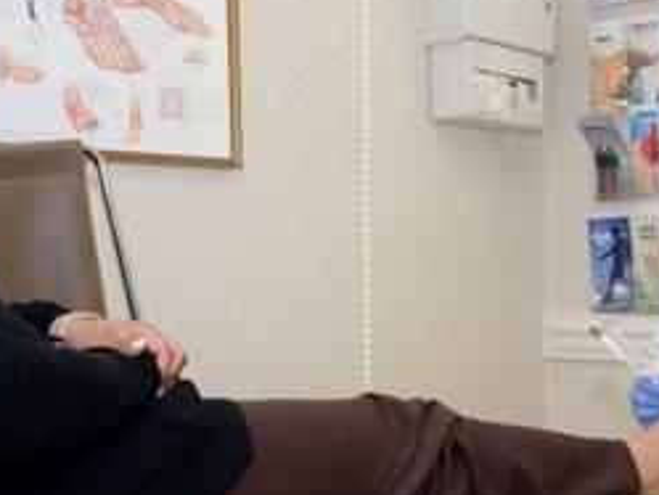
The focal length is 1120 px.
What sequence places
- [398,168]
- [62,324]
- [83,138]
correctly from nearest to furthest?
[62,324] < [83,138] < [398,168]

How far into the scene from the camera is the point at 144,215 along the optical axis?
195cm

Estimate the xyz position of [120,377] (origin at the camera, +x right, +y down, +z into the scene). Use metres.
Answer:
(-0.20, 0.13, 1.10)

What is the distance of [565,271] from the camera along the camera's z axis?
9.07 ft

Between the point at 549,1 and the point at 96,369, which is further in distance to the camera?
the point at 549,1

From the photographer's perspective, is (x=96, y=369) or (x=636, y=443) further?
(x=636, y=443)

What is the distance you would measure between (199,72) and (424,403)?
895mm

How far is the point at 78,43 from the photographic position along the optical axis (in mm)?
1856

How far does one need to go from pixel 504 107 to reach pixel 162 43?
2.91 ft

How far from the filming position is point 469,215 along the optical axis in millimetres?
2589

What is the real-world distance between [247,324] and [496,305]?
0.78 m

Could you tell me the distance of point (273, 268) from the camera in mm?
2158

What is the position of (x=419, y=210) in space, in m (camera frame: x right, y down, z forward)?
(0.20, -0.08, 2.46)

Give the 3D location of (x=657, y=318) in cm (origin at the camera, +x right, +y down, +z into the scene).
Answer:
(76, 17, 256)

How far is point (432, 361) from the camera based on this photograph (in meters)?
2.49

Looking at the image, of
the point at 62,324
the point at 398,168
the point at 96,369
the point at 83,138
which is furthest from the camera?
the point at 398,168

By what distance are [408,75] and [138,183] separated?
751 millimetres

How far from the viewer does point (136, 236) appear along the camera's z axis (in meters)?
1.94

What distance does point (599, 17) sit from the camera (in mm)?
2673

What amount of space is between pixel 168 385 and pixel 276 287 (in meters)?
0.92

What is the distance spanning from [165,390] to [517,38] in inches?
61.4

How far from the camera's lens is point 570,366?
275 centimetres
